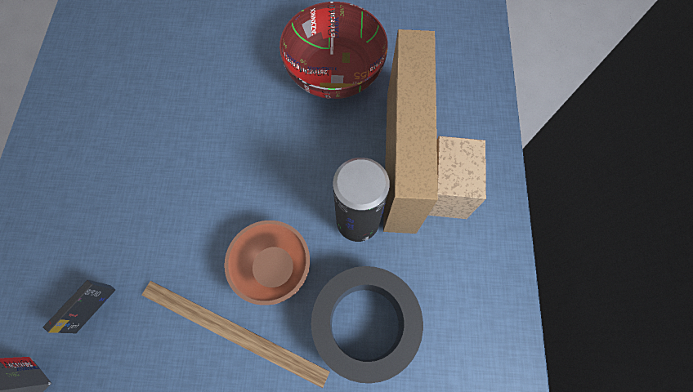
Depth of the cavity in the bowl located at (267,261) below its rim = 36 mm
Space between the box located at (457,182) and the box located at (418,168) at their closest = 10 mm
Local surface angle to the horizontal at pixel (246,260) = 50 deg
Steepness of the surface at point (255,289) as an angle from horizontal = 52 deg
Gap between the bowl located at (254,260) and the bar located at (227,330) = 36 mm
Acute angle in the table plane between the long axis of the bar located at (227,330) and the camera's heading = 65 deg
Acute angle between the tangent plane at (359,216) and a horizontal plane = 90 deg
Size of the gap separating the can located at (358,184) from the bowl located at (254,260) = 43 mm
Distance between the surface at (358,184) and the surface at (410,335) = 166 mm
